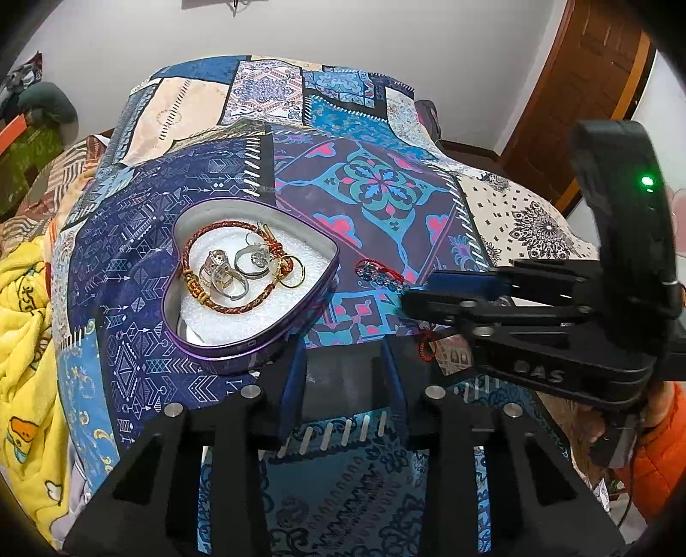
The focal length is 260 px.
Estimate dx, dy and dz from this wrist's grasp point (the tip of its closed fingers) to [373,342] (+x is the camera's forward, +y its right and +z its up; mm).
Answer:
(23, 18, -5)

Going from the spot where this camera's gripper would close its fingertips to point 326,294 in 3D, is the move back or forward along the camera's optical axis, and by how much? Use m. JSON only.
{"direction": "forward", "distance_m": 0.037}

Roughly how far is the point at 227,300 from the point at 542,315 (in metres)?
0.150

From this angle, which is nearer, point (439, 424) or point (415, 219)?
point (439, 424)

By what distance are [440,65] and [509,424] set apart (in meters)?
1.789

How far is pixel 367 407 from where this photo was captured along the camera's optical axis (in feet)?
0.410

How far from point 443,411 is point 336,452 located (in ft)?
0.215

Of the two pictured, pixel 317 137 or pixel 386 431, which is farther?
pixel 317 137

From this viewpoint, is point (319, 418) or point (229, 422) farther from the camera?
point (319, 418)

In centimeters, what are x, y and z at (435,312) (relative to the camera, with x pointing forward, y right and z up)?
(13.7, 5.0, -2.0)

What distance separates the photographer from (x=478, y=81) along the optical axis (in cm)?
124.4

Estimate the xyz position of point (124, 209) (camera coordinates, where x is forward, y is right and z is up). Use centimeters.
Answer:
(15.9, -18.5, 5.6)

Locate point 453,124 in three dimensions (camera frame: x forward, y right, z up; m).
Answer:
(1.555, 0.787, 1.098)

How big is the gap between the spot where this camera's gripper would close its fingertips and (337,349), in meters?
0.015

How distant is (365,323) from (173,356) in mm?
116

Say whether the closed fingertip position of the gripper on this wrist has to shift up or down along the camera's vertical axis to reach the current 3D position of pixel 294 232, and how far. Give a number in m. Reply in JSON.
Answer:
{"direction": "up", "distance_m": 0.061}

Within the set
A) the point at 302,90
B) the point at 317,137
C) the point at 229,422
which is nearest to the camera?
the point at 229,422

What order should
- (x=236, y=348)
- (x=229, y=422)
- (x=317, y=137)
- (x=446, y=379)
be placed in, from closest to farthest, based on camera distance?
(x=229, y=422)
(x=236, y=348)
(x=446, y=379)
(x=317, y=137)

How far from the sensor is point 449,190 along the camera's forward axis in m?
0.254

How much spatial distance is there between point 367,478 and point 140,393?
12.9 cm

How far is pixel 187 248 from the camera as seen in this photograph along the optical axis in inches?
4.99

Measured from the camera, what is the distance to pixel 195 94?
0.389 meters

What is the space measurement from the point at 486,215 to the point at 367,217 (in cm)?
15.4

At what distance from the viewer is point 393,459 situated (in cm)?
10.6

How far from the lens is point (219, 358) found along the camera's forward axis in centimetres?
10.3

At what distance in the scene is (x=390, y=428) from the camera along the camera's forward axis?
4.70 inches

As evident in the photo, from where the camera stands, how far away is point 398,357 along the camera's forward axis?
0.100m
